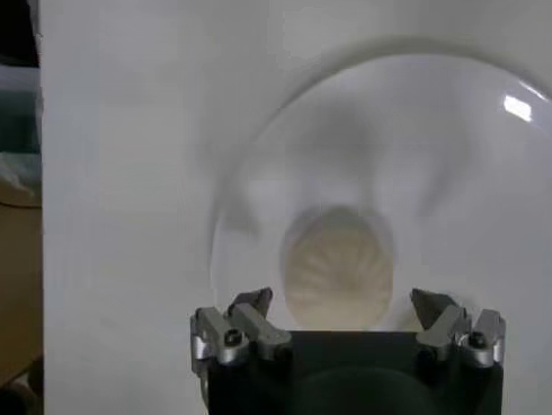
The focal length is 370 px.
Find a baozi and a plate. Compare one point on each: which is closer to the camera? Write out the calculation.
Baozi: pixel (338, 267), depth ≈ 25.5 cm
Plate: pixel (501, 202), depth ≈ 29.6 cm
Comparison: 25.5 < 29.6
Closer to the camera: baozi
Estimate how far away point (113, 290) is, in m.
0.274
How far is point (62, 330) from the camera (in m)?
0.271
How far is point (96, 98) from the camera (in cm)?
26.8
